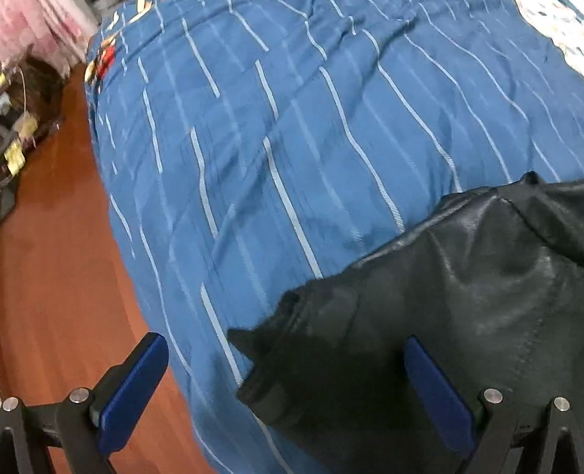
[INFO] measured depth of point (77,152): 1075 mm
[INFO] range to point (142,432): 681 mm
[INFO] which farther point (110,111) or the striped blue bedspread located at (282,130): Point (110,111)
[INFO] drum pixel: No drum in view
